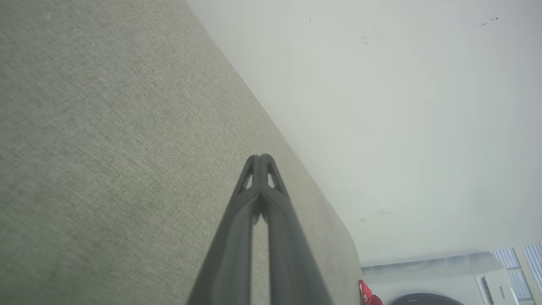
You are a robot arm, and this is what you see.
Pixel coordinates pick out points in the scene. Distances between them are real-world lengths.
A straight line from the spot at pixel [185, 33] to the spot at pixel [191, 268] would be thirty centimetres long.
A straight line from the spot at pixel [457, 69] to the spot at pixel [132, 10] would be seventy-one centimetres long.
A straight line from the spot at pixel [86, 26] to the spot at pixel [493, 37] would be seventy-eight centimetres long.
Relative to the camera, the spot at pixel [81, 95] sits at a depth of fifteen centimetres.
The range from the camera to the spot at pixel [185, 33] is thirty centimetres.
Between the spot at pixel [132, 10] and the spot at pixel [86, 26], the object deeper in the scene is the spot at pixel [132, 10].
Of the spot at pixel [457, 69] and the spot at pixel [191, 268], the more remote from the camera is the spot at pixel [457, 69].
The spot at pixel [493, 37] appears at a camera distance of forty-seven centimetres.
